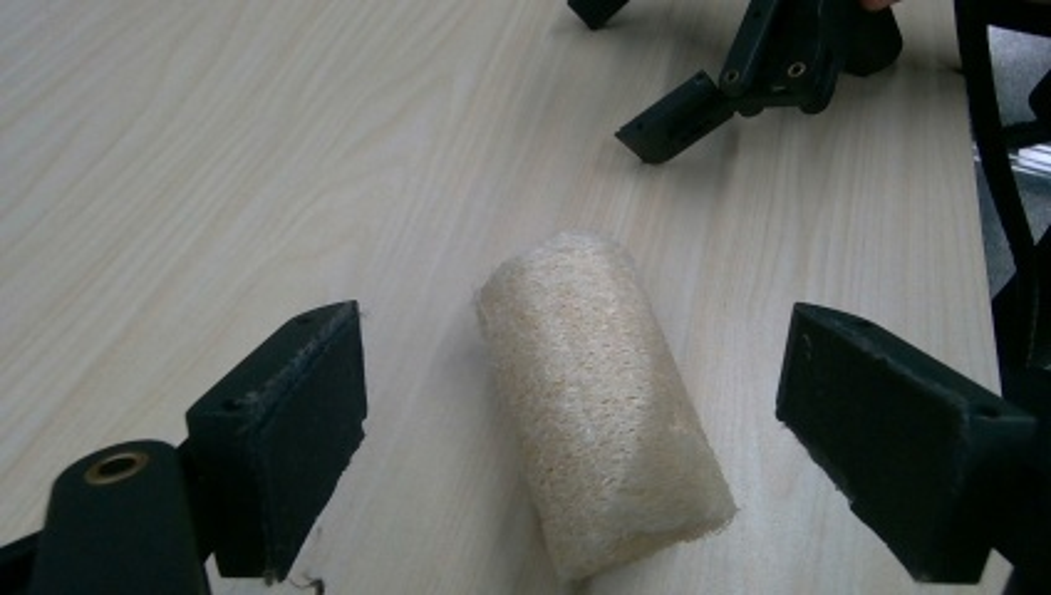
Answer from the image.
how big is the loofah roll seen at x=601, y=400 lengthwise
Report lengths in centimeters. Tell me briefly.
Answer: The length of the loofah roll seen at x=601, y=400 is about 7.9 centimeters.
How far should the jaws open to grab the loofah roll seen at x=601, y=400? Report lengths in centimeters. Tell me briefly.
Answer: Edge to edge, the loofah roll seen at x=601, y=400 spans 4.3 centimeters.
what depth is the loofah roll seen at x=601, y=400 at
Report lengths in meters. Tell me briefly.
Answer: The loofah roll seen at x=601, y=400 has a depth from the camera of 0.126 meters.
